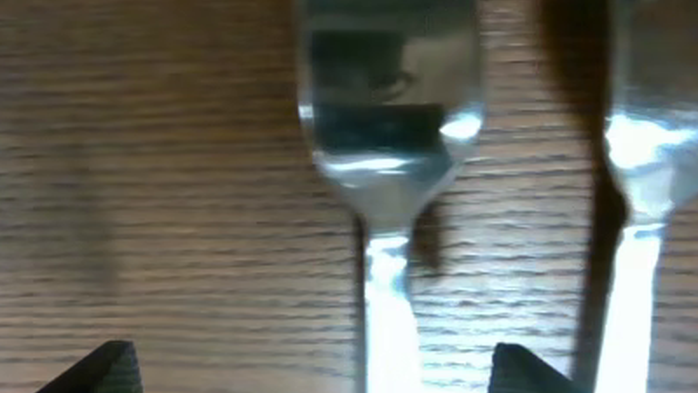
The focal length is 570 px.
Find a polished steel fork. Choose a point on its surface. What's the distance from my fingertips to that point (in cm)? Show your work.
Where the fingertips would meet: at (306, 370), depth ≈ 9.5 cm
Polished steel fork: at (388, 49), depth ≈ 8.1 cm
Ahead = object depth − fingertip depth = 8.1 − 9.5 = -1.4 cm
Right of the fingertips ≈ 1.2 cm
Down from the fingertips ≈ -5.1 cm
Total distance = √(ahead² + right² + down²) = √((-1.4)² + 1.2² + (-5.1)²) = 5.4 cm
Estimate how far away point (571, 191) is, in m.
0.107
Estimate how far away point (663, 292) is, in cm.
11.4
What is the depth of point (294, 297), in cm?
11.2
